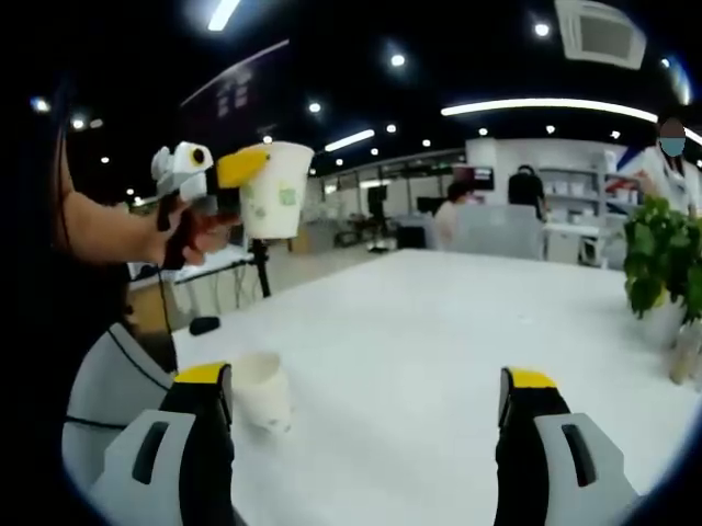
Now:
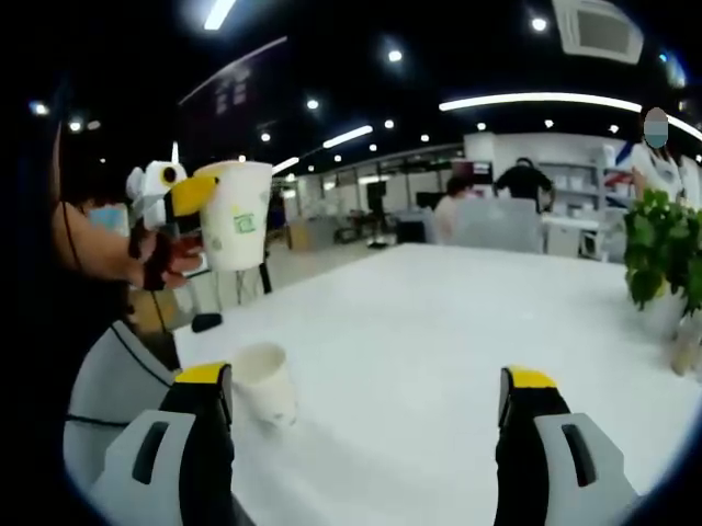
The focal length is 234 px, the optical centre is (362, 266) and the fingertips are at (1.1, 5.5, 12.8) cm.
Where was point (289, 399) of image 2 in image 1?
[284, 405]
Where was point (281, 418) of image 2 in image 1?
[275, 424]
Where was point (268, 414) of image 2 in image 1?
[262, 420]
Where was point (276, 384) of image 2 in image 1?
[272, 389]
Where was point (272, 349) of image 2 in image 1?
[267, 354]
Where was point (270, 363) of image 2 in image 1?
[265, 368]
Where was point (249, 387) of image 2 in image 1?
[243, 392]
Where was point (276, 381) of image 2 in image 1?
[272, 387]
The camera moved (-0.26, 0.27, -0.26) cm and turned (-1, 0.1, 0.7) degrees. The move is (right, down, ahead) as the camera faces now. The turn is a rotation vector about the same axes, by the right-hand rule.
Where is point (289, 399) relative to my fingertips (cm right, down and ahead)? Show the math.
Match in image 1: (284, 405)
Lens distortion: too large to triangulate
Depth by eye ≈ 21.5 cm
Right of the camera ≈ -8.0 cm
Down from the camera ≈ 14.5 cm
Offset = (right, down, depth) − fingertips = (-8.0, 14.5, 21.5) − (1.1, 5.5, 12.8) = (-9.1, 9.0, 8.7) cm
Between the fingers? no
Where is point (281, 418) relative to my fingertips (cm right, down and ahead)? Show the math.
Match in image 1: (275, 424)
Lens distortion: too large to triangulate
Depth by eye ≈ 21.0 cm
Right of the camera ≈ -9.1 cm
Down from the camera ≈ 17.1 cm
Offset = (right, down, depth) − fingertips = (-9.1, 17.1, 21.0) − (1.1, 5.5, 12.8) = (-10.2, 11.6, 8.2) cm
Between the fingers? no
